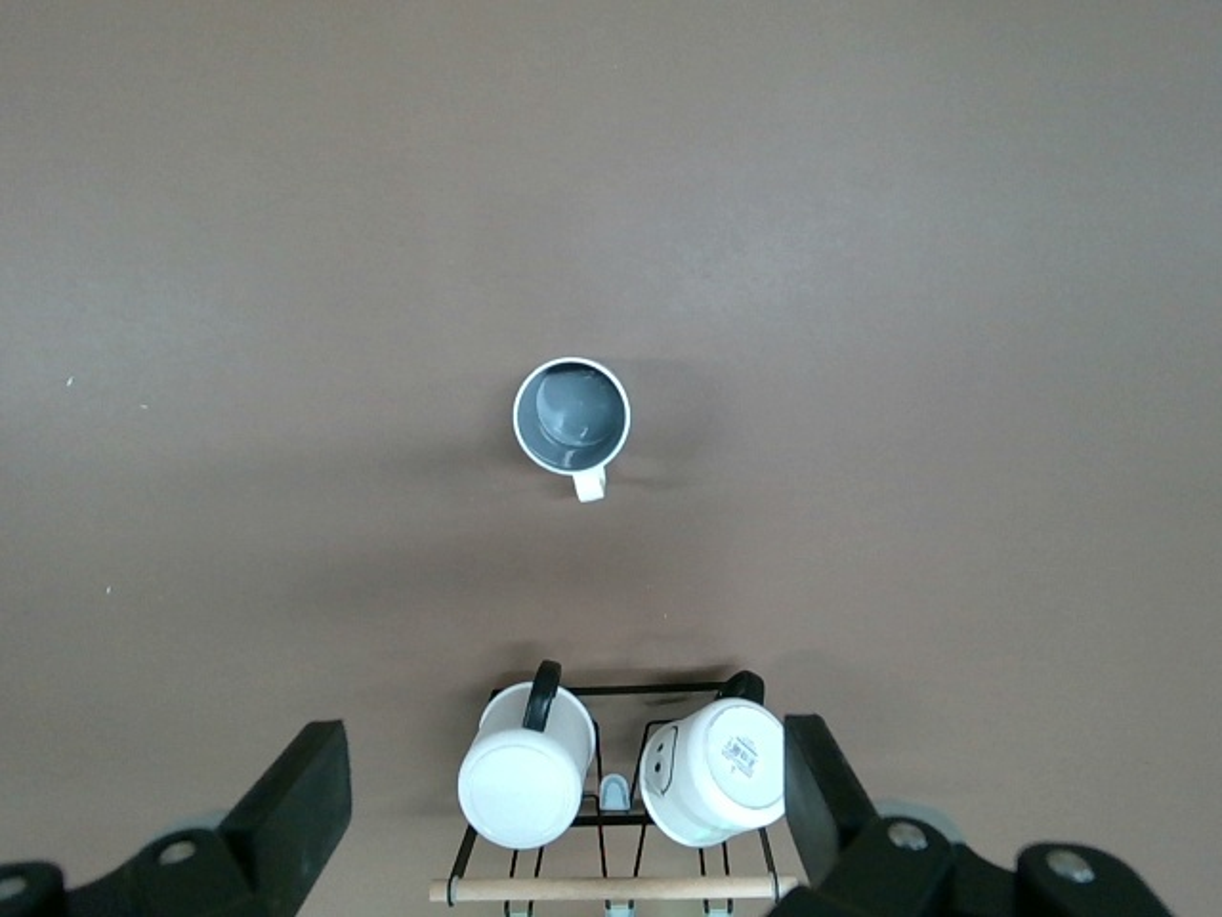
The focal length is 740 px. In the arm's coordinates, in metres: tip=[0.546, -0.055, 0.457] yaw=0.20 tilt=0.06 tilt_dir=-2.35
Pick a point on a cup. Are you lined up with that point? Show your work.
Cup: pixel (569, 405)
Where the gripper would land: (625, 451)
Offset right in the image ≈ -0.044 m
Offset up in the image ≈ 0.039 m
Image right, in the arm's axes = (cos(yaw), sin(yaw)) = (cos(0.20), sin(0.20)) = (0.980, 0.199)
Image up, in the arm's axes = (-sin(yaw), cos(yaw)) = (-0.199, 0.980)
Move = offset right × image right + offset up × image up = -0.044 × (0.980, 0.199) + 0.039 × (-0.199, 0.980) = (-0.051, 0.029) m
Goal = tip + move = (0.546, -0.055) + (-0.051, 0.029) = (0.495, -0.026) m
Distance to move = √((-0.051)² + 0.029²) = 0.059 m
Lined up (within 0.02 m)? 0.059 ≥ 0.02, so no
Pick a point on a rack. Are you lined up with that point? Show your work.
Rack: pixel (718, 887)
Where the gripper would land: (625, 451)
Offset right in the image ≈ 0.063 m
Offset up in the image ≈ -0.271 m
Image right, in the arm's axes = (cos(yaw), sin(yaw)) = (cos(0.20), sin(0.20)) = (0.980, 0.199)
Image up, in the arm's axes = (-sin(yaw), cos(yaw)) = (-0.199, 0.980)
Move = offset right × image right + offset up × image up = 0.063 × (0.980, 0.199) + (-0.271) × (-0.199, 0.980) = (0.116, -0.253) m
Goal = tip + move = (0.546, -0.055) + (0.116, -0.253) = (0.662, -0.308) m
Distance to move = √(0.116² + (-0.253)²) = 0.278 m
Lined up (within 0.02 m)? 0.278 ≥ 0.02, so no
